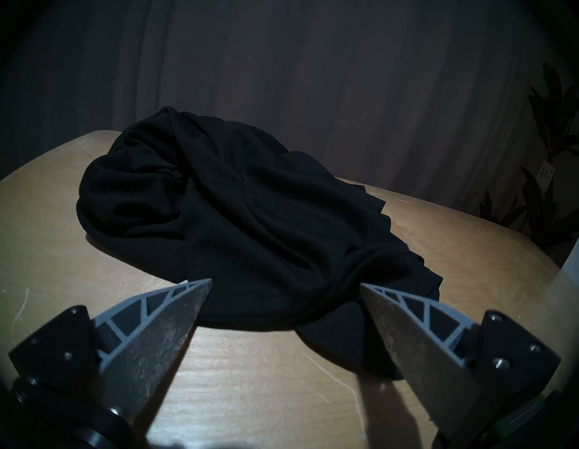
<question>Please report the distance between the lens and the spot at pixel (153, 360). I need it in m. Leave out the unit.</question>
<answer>0.066</answer>
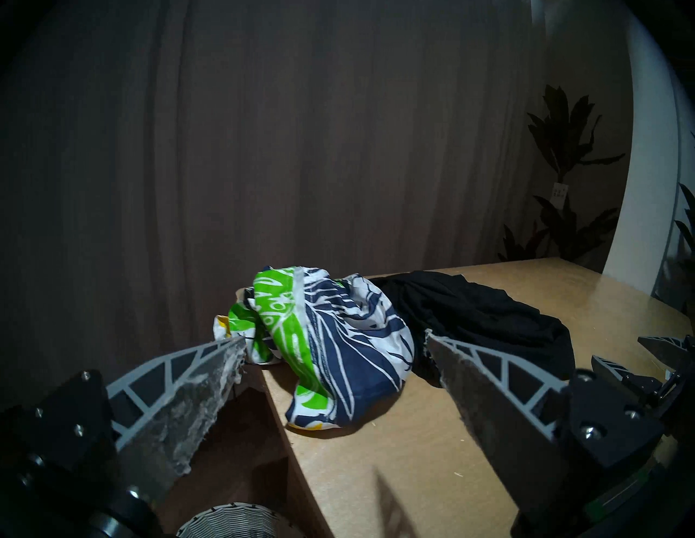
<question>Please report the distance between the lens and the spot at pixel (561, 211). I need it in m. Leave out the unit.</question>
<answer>1.247</answer>
